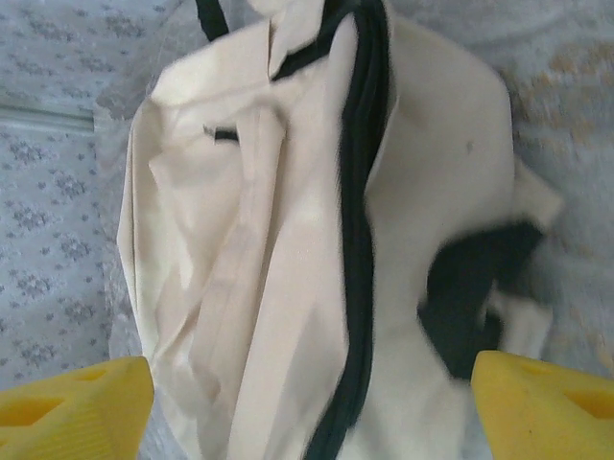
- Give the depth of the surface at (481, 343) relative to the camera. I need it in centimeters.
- 14.3 cm
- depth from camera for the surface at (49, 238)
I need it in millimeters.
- 650 mm
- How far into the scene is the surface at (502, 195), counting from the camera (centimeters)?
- 16.3 cm
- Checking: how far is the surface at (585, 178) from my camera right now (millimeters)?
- 163 mm
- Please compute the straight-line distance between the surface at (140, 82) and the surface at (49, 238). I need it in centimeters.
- 34.3 cm
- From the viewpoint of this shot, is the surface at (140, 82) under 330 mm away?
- No
